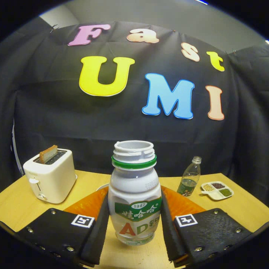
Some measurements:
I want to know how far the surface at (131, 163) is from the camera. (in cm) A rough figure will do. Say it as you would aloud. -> Nine centimetres
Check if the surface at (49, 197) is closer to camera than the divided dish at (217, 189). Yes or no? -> Yes
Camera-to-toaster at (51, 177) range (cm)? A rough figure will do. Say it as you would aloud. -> Twenty-eight centimetres
